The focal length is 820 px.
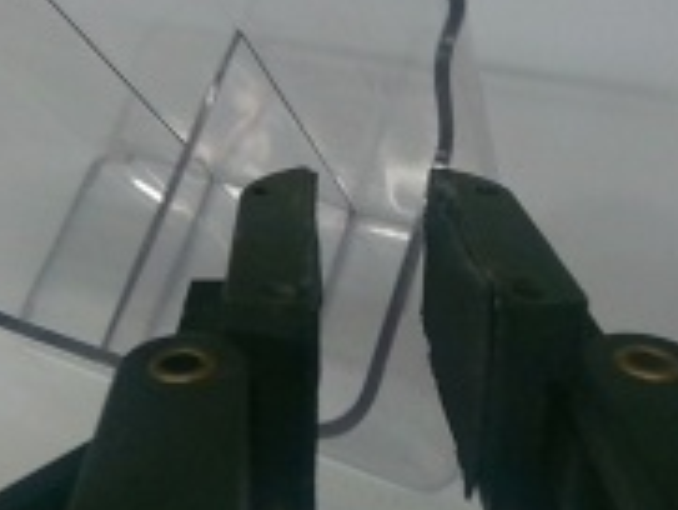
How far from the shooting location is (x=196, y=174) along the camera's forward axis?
0.231 meters

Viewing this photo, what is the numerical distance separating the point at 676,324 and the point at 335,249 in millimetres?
82

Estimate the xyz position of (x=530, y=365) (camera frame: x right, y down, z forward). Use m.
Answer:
(0.018, 0.010, 0.078)

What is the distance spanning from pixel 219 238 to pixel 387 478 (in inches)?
3.04

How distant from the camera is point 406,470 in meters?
0.189

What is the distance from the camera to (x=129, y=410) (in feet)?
0.216

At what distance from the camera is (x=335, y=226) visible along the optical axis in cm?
21.4

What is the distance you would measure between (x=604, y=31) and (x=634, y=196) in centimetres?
4.7

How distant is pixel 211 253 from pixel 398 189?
0.056 metres

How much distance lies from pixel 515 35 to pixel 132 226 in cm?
11.9

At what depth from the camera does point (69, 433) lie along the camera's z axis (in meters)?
0.214

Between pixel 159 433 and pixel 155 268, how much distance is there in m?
0.164

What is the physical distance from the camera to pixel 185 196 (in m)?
0.229

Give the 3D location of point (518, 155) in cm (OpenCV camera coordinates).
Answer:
(4.5, -2.5, 20.7)

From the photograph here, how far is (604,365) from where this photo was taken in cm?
7.3

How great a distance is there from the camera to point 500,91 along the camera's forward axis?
0.704ft

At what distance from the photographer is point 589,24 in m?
0.214

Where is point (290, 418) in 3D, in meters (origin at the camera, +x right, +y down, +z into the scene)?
(-0.005, 0.015, 0.076)
